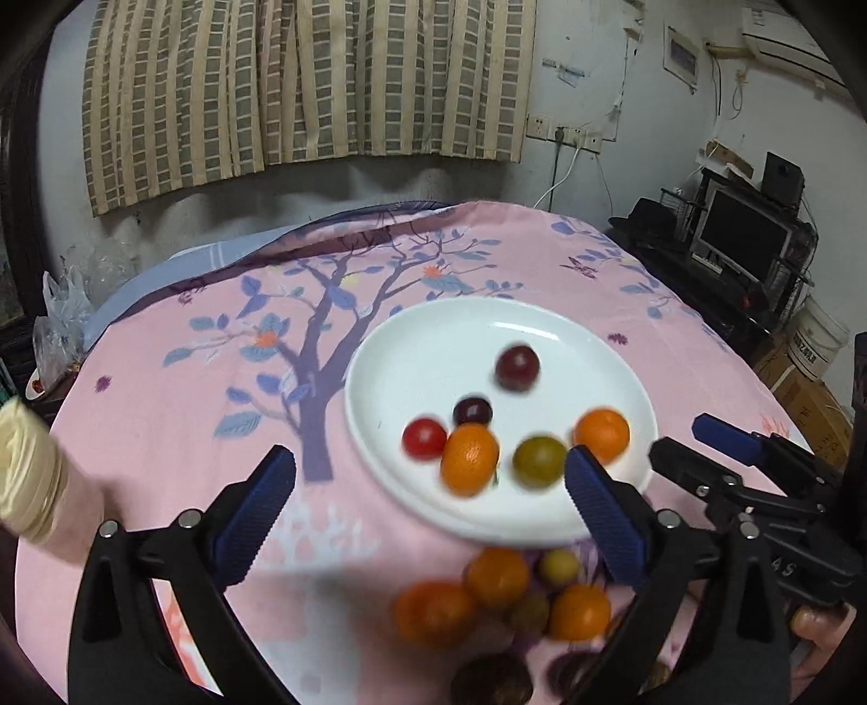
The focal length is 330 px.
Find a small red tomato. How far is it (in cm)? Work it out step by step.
Pixel: (422, 441)
Edge pixels: (417, 459), (430, 418)
Apparent span = sqrt((430 - 417)^2 + (459 - 418)^2) = 43 px
True span ≈ 2.9 cm
Depth = focal length * true span / apparent span = 330 * 2.9 / 43 = 22.3 cm
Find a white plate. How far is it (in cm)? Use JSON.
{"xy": [432, 356], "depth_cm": 30.7}
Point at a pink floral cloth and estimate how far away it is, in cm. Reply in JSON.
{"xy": [188, 390], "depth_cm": 25.7}
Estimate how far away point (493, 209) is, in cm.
58.3
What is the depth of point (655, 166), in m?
1.012
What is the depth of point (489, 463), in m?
0.188
